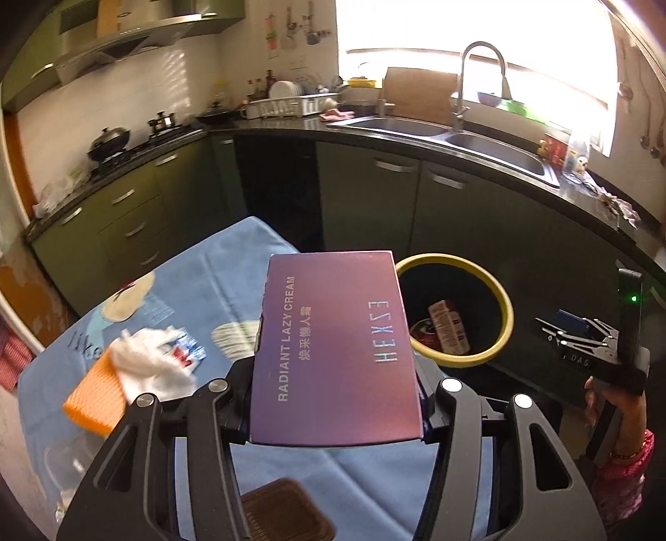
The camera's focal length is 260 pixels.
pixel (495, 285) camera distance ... 15.3 inches
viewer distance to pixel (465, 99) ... 31.9 inches
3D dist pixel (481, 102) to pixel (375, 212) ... 28.7 inches
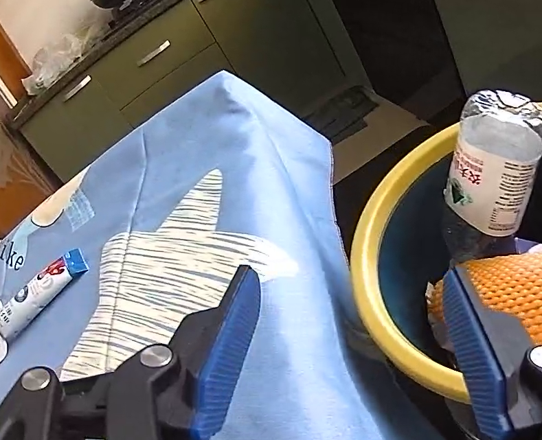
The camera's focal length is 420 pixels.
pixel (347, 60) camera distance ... 61.2 inches
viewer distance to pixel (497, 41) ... 25.7 inches
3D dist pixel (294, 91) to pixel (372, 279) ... 60.6 inches
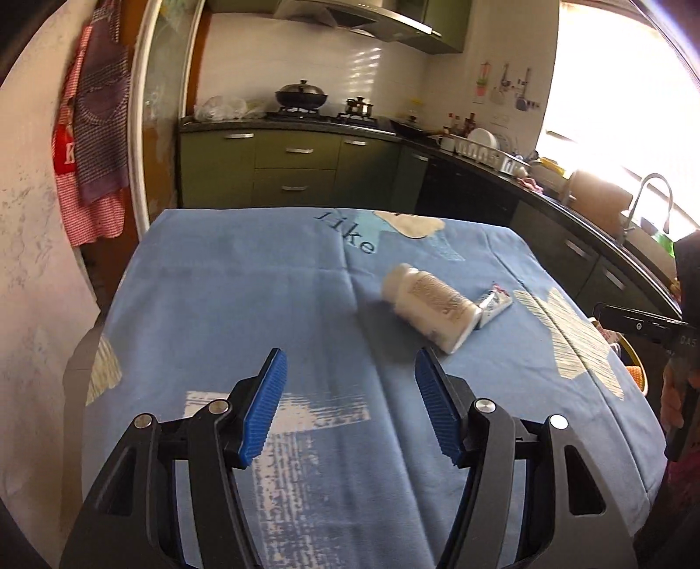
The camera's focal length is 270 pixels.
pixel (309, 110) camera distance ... 53.8 inches
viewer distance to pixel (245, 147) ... 45.4 inches
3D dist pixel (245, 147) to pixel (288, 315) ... 50.2 inches
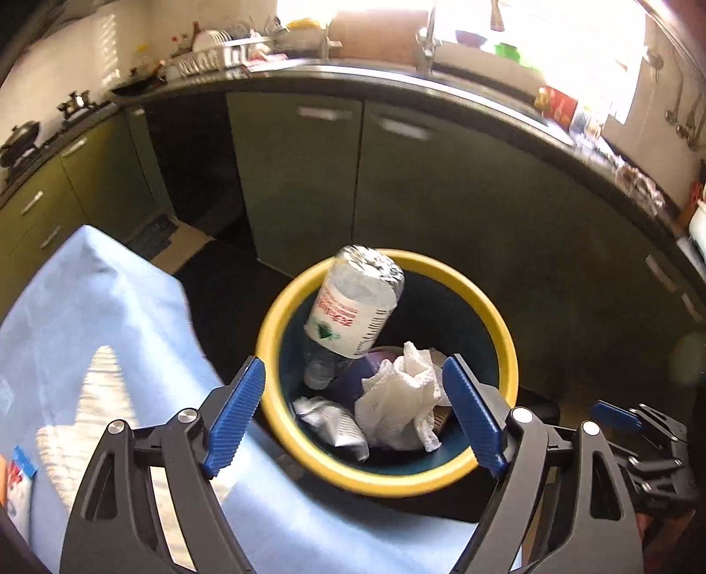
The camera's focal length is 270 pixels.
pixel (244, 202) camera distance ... 32.0 inches
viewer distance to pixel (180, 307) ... 11.0 inches
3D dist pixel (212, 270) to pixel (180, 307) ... 34.9 inches
